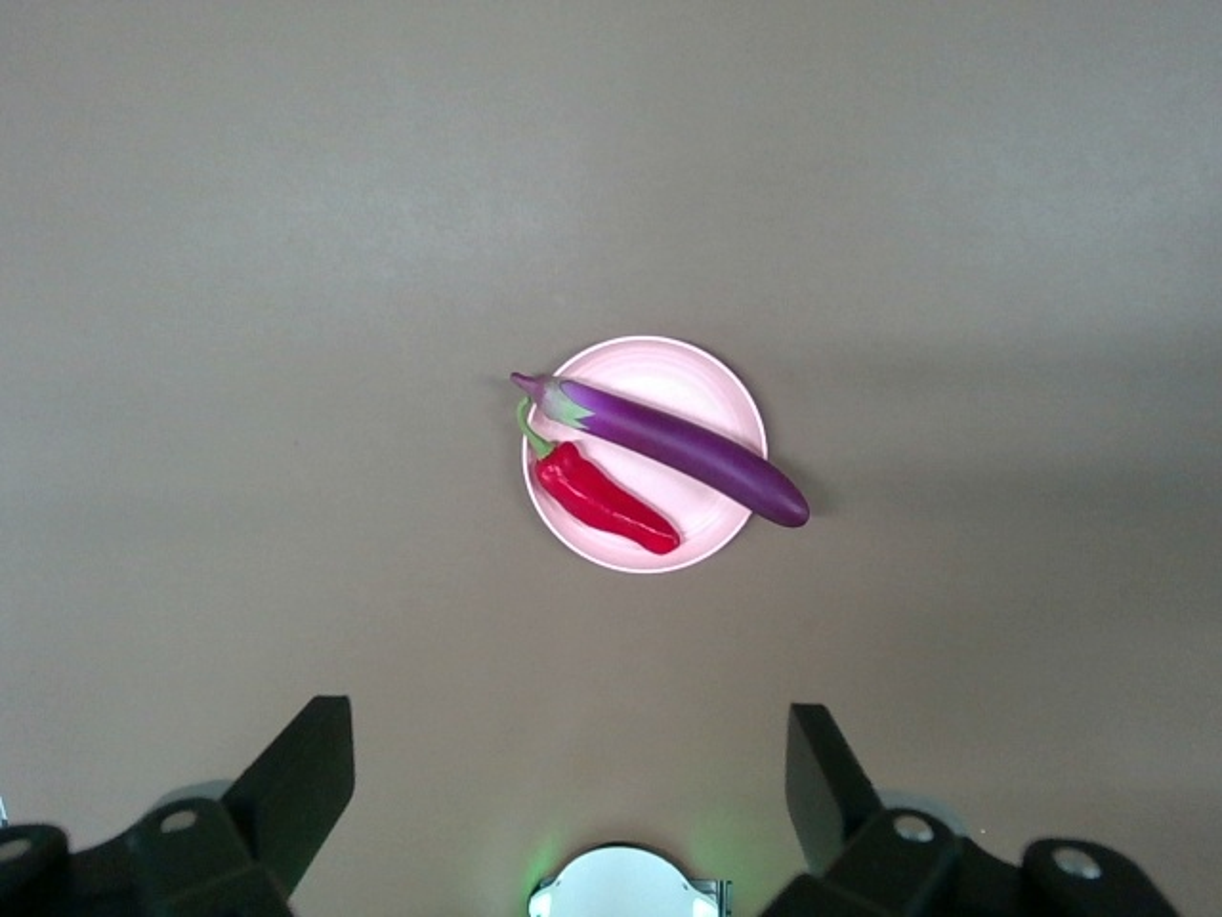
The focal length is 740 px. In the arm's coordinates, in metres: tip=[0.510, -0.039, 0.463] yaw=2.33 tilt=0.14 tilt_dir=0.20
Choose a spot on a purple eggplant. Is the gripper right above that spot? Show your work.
Purple eggplant: at (663, 438)
Going straight down, the gripper lands at: (643, 437)
Error right in the picture ~ 0.015 m
Error up in the picture ~ 0.000 m
Picture right, in the arm's axes = (cos(yaw), sin(yaw)) = (cos(2.33), sin(2.33)) = (-0.688, 0.725)
Picture up, in the arm's axes = (-sin(yaw), cos(yaw)) = (-0.725, -0.688)
Move = error right * picture right + error up * picture up = 0.015 * (-0.688, 0.725) + 0.000 * (-0.725, -0.688) = (-0.010, 0.011) m
Goal = tip + move = (0.510, -0.039) + (-0.010, 0.011) = (0.500, -0.028) m
Length of the move = sqrt((-0.010)**2 + 0.011**2) = 0.015 m
Lined up (within 0.02 m)? 0.015 < 0.02, so yes
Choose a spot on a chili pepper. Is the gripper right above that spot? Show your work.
Chili pepper: at (579, 486)
Going straight down, the gripper lands at: (643, 437)
Error right in the picture ~ -0.053 m
Error up in the picture ~ -0.042 m
Picture right, in the arm's axes = (cos(yaw), sin(yaw)) = (cos(2.33), sin(2.33)) = (-0.688, 0.725)
Picture up, in the arm's axes = (-sin(yaw), cos(yaw)) = (-0.725, -0.688)
Move = error right * picture right + error up * picture up = -0.053 * (-0.688, 0.725) + (-0.042) * (-0.725, -0.688) = (0.067, -0.010) m
Goal = tip + move = (0.510, -0.039) + (0.067, -0.010) = (0.577, -0.049) m
Length of the move = sqrt(0.067**2 + (-0.010)**2) = 0.068 m
Lined up (within 0.02 m)? 0.068 >= 0.02, so no
